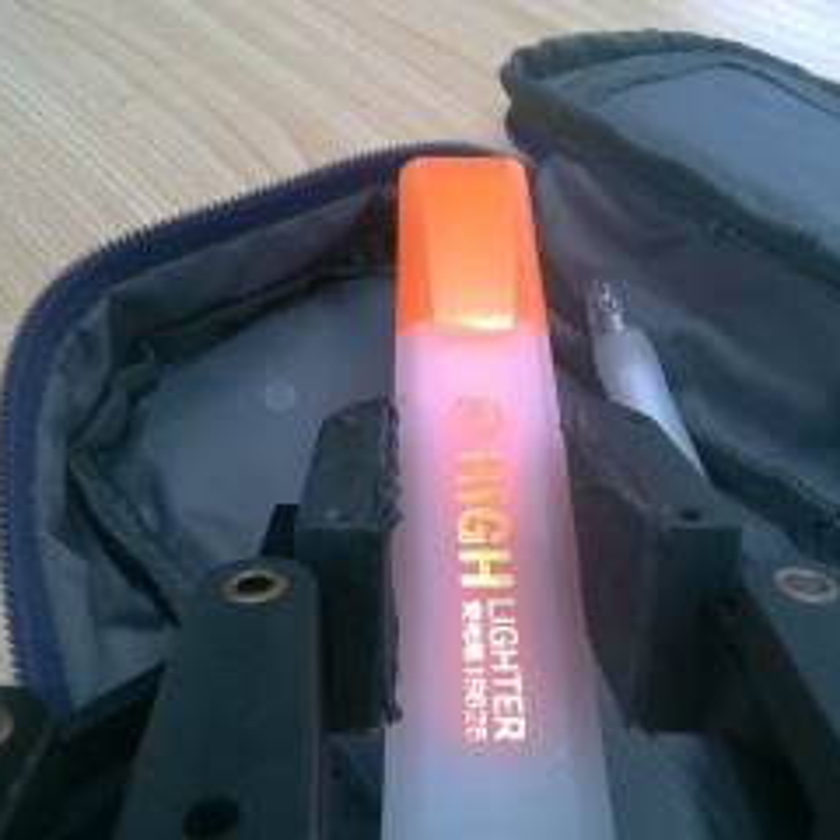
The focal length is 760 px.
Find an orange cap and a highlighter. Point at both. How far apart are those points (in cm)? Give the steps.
Orange cap: pixel (467, 281), depth ≈ 11.6 cm
Highlighter: pixel (495, 757), depth ≈ 7.7 cm
Gap across the image ≈ 5.6 cm
Depth gap = 11.6 - 7.7 = 3.9 cm
Total distance = √(gap across the image² + depth gap²) = √(5.6² + 3.9²) = 6.8 cm
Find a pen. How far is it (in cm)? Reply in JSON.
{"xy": [628, 365], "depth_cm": 14.3}
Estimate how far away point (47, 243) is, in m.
0.21
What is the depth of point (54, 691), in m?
0.10
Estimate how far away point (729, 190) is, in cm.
14.4
